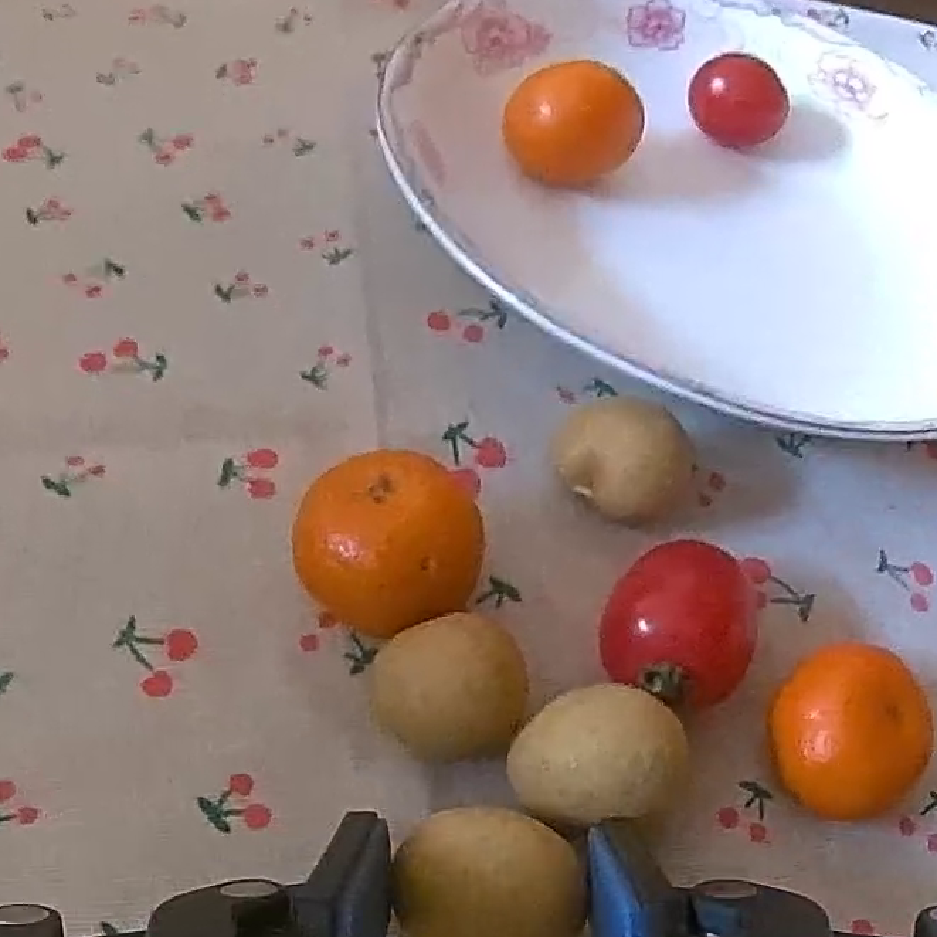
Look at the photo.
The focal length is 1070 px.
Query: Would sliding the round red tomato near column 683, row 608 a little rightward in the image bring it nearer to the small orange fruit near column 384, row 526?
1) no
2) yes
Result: 1)
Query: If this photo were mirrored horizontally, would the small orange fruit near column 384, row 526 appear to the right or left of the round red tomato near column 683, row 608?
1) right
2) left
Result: 1)
